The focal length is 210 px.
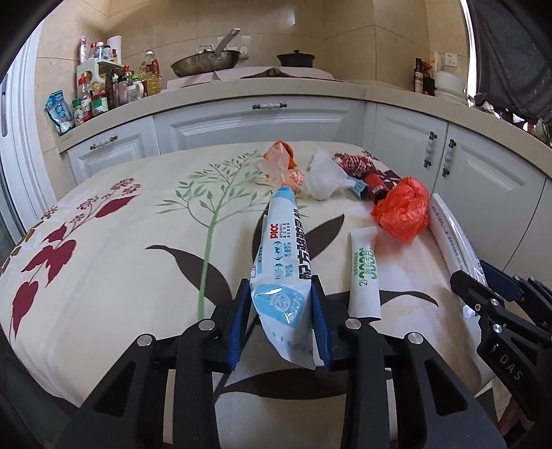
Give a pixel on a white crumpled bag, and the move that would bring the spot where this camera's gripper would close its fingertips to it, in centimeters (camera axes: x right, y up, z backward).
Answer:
(324,178), offset (4.8, 9.1, -8.3)

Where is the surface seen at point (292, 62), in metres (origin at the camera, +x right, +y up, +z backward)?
(0.061, 0.787, -0.751)

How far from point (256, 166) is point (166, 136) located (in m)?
0.47

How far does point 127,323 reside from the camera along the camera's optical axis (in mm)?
108

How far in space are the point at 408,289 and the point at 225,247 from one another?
0.487ft

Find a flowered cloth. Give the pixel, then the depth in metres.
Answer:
(114, 242), 0.180 metres

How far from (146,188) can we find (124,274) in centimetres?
20.1

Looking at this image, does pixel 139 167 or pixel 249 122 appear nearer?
pixel 139 167

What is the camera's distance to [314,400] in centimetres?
7.8

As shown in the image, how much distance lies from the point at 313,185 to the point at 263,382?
186 millimetres

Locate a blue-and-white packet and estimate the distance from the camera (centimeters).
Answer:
(283, 256), 12.2 centimeters

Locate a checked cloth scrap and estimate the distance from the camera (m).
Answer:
(355, 161), 0.265 m

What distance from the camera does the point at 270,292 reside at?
0.10 metres

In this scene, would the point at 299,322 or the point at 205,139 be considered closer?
the point at 299,322

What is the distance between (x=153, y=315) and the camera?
0.381ft

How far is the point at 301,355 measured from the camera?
3.49 inches

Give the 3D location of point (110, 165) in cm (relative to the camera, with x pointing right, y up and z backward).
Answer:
(-58.4, 23.1, -53.4)

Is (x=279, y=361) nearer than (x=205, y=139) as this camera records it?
Yes

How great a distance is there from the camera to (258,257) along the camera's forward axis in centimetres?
12.6

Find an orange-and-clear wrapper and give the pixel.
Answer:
(281,162)

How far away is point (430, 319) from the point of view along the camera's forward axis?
0.11 metres

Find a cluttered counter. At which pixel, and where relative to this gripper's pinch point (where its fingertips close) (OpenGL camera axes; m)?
(262, 85), offset (-0.052, 0.509, -0.434)

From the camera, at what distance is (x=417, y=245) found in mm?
166
